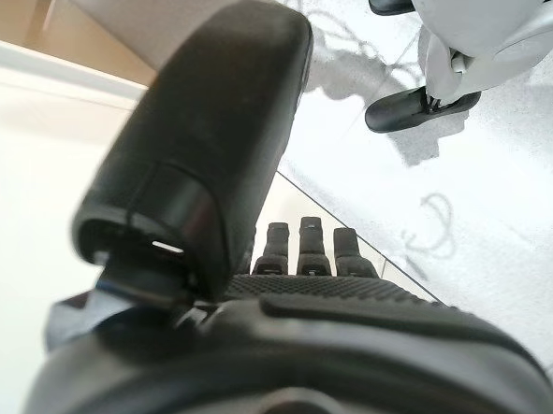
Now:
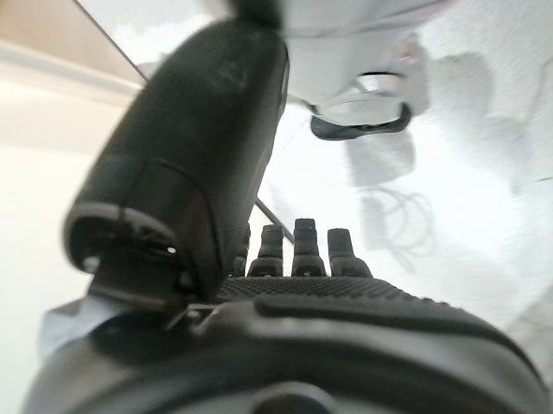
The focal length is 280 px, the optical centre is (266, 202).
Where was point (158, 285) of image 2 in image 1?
on the gripper
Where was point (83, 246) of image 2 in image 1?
on the gripper
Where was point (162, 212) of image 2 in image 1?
on the gripper
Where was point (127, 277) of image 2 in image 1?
on the gripper
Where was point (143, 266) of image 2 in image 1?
on the gripper
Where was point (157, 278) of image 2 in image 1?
on the gripper
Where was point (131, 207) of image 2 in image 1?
on the gripper
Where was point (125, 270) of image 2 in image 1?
on the gripper
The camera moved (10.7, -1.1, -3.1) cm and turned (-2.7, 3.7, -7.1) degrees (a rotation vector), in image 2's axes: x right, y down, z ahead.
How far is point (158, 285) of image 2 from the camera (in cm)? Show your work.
Match in image 1: it moves with the camera, so can't triangulate
Depth by eye ≈ 5.3 cm
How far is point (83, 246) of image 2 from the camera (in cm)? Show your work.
Match in image 1: it moves with the camera, so can't triangulate
Depth by eye ≈ 5.7 cm
